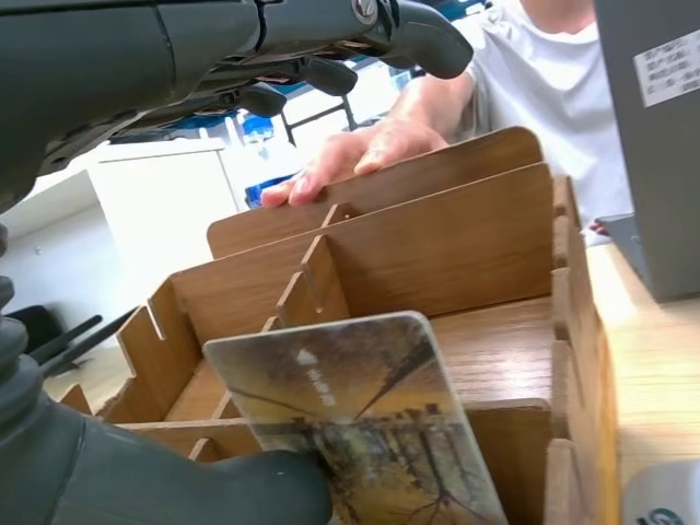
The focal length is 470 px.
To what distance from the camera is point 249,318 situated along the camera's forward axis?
9.90 inches

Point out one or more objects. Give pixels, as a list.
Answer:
- picture-printed room key card (360, 432)

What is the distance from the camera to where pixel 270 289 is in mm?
242

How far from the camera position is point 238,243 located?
0.264 metres

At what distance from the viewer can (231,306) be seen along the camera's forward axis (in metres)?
0.252

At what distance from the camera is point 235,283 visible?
0.810ft
